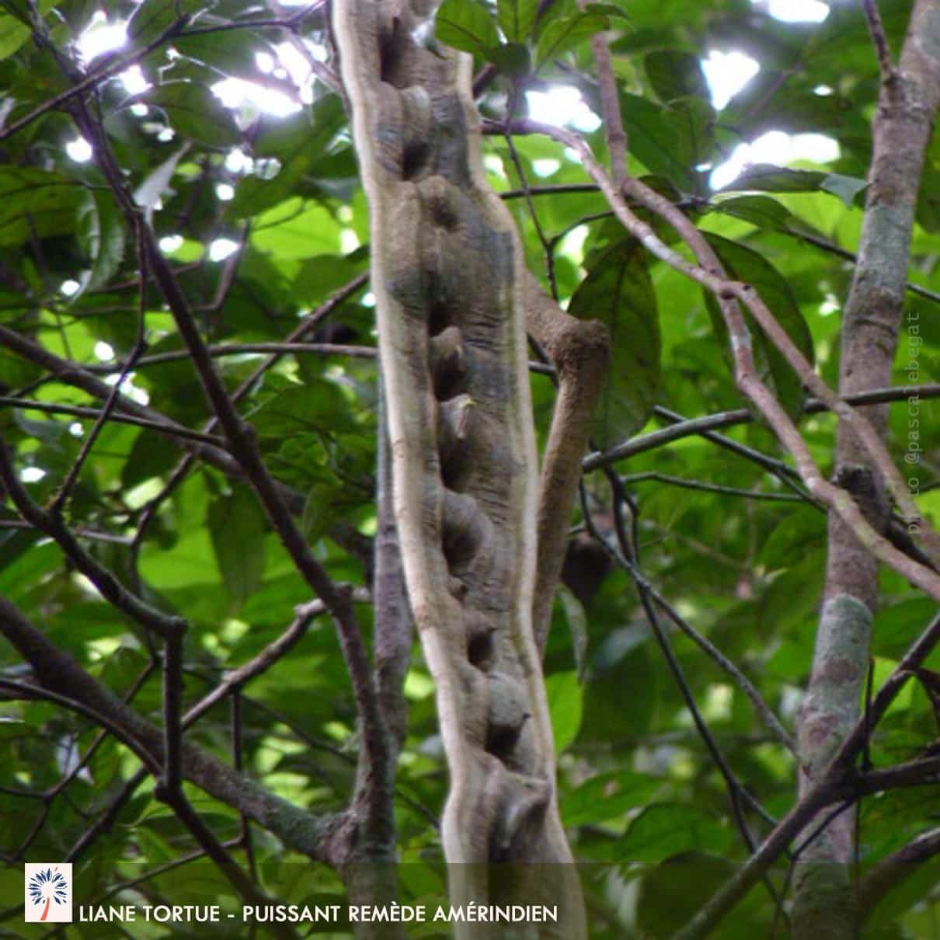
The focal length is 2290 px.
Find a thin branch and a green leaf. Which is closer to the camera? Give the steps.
Thin branch: pixel (248, 454), depth ≈ 173.4 cm
Green leaf: pixel (629, 336), depth ≈ 198.0 cm
Depths: 173.4 < 198.0
Closer to the camera: thin branch
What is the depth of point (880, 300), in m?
1.988
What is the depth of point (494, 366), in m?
1.583
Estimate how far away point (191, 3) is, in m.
1.912
